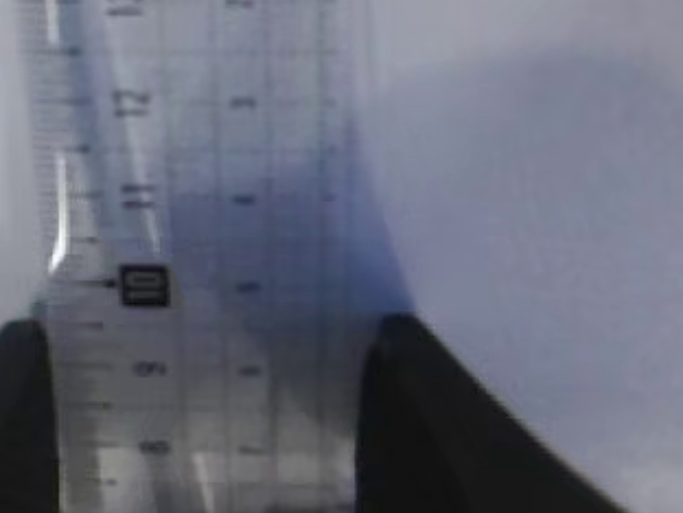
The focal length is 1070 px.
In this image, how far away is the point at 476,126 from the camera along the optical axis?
106 millimetres

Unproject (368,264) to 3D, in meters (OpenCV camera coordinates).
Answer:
(0.003, 0.001, 0.115)

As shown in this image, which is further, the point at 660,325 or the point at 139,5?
the point at 660,325

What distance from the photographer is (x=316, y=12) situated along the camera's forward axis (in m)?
0.10

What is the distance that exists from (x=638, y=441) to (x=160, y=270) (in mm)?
57

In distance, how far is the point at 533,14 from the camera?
9.9cm

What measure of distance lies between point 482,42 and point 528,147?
12 millimetres

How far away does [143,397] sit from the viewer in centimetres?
12.4

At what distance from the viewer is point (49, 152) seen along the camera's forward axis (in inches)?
4.20

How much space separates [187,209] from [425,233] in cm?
2.5

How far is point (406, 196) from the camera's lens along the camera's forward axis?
110 mm

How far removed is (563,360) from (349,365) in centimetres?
2.3

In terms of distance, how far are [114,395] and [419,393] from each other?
0.04m

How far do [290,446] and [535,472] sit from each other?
45mm

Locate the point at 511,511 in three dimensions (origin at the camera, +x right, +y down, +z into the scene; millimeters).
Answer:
(12, 18, 84)

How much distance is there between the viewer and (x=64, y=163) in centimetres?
10.7

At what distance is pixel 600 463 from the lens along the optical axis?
0.433 feet

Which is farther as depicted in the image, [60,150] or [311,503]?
[311,503]

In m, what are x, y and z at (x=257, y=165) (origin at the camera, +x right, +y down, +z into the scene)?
(-0.008, -0.009, 0.108)

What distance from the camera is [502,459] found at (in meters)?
0.09

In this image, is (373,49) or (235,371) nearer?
(373,49)
